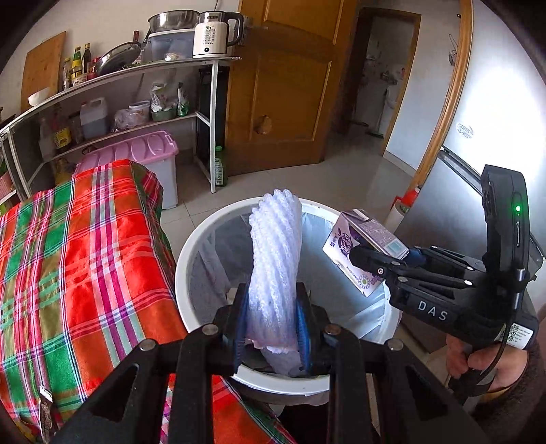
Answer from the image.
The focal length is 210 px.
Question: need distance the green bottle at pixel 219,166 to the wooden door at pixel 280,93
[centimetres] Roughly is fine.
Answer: 56 cm

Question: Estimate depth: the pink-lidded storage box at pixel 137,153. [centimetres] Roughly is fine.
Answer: 75 cm

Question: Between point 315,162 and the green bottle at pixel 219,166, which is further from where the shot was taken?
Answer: point 315,162

